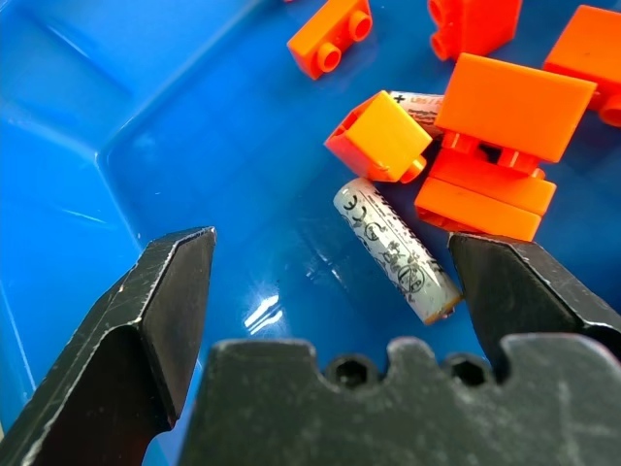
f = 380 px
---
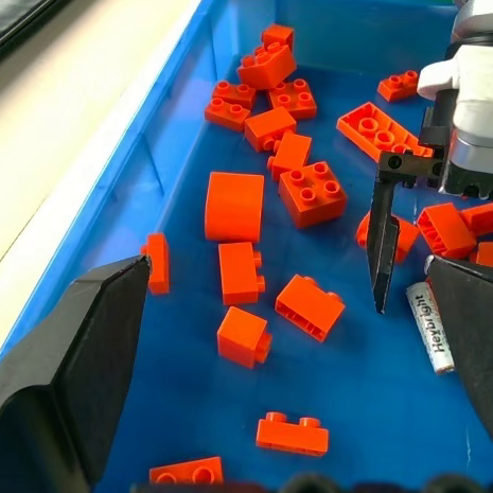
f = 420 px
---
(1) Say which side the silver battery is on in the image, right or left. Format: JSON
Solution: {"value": "right"}
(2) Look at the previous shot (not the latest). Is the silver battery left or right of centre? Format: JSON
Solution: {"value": "right"}
